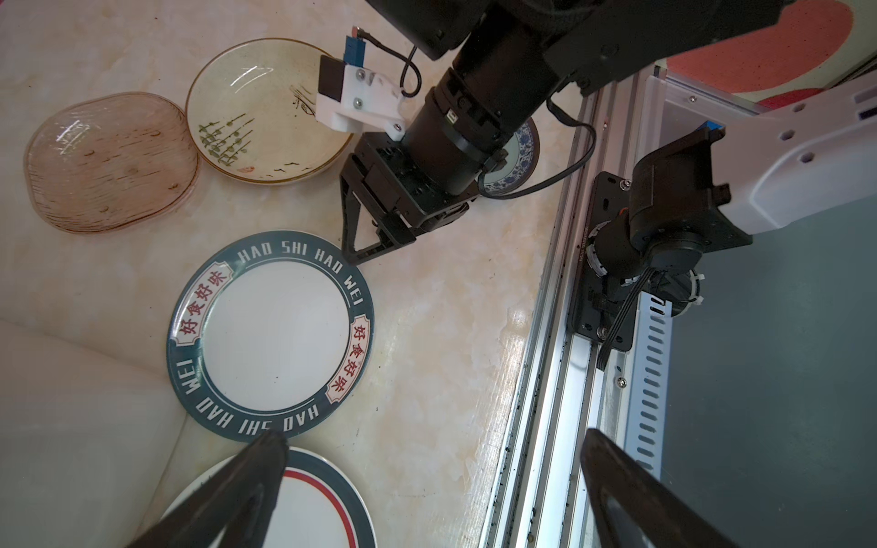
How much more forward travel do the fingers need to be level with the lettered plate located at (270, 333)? Approx. 18.1 cm.
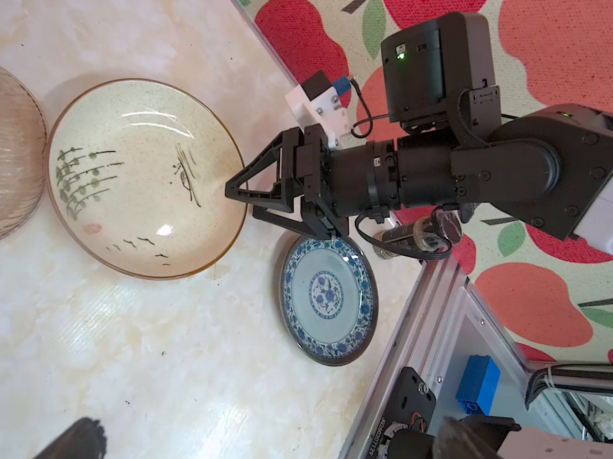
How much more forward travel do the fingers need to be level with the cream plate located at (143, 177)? Approx. 26.6 cm.
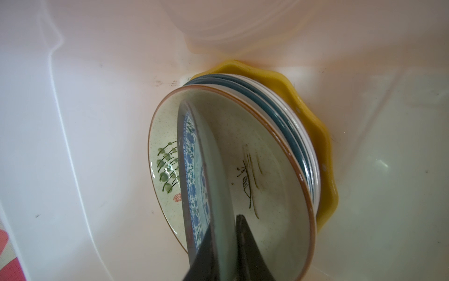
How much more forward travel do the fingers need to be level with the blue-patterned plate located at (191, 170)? Approx. 5.6 cm.
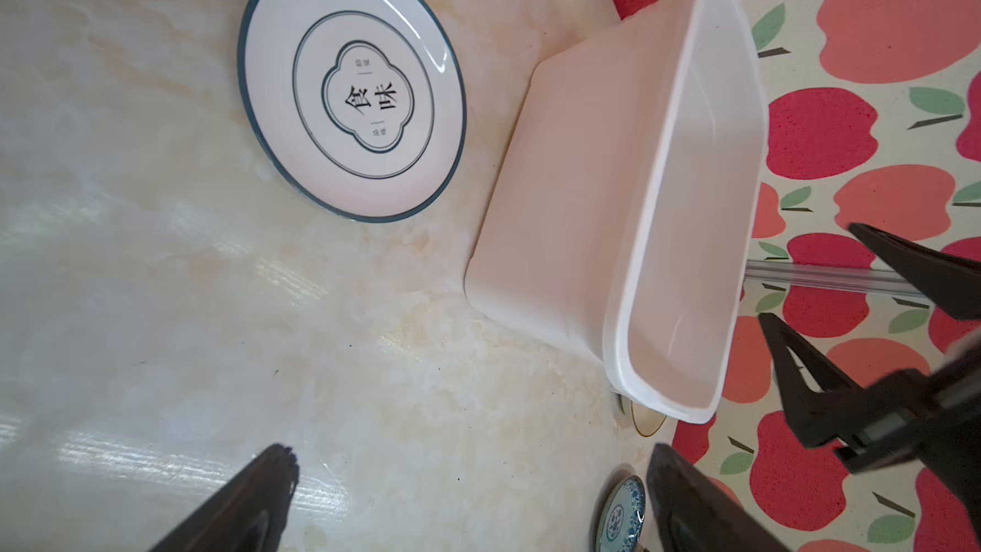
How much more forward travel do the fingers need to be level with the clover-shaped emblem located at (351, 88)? Approx. 25.1 cm.
